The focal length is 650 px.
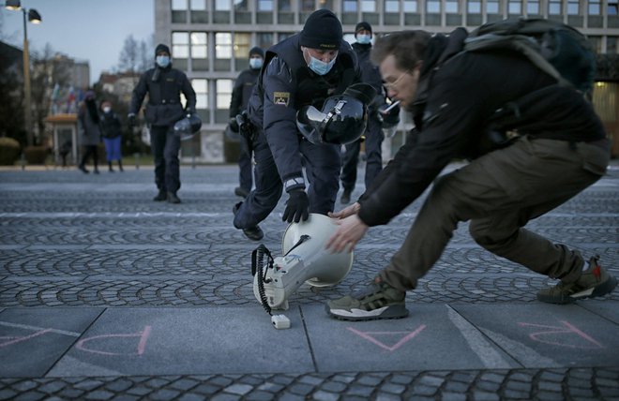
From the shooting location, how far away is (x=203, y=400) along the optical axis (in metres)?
2.30

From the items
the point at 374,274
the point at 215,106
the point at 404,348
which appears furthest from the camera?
the point at 215,106

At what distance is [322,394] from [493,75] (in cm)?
146

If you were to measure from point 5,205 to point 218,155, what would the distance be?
120 ft

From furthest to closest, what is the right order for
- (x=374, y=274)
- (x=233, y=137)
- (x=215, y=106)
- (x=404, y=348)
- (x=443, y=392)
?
(x=215, y=106) > (x=233, y=137) > (x=374, y=274) > (x=404, y=348) > (x=443, y=392)

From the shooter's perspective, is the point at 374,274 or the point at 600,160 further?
the point at 374,274

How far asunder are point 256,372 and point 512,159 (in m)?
1.41

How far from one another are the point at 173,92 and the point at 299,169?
598cm

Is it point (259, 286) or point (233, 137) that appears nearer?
point (259, 286)

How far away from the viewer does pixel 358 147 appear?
310 inches

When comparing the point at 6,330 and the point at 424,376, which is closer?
the point at 424,376

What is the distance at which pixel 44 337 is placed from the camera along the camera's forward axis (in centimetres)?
297

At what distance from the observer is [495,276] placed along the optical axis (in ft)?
14.2

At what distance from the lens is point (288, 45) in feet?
14.0

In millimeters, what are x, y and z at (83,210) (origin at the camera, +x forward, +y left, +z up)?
(8562, 2972, -129)

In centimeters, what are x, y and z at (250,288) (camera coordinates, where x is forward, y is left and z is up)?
(403, 36, -54)

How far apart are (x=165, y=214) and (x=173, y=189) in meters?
1.35

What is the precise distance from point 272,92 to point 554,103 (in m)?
1.92

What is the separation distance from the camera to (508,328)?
10.2ft

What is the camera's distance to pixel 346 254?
3.76 m

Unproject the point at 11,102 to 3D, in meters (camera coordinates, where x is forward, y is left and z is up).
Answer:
(46.06, 21.02, 6.92)

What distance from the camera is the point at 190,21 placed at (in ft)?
150

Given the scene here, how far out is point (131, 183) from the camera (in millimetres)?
14023
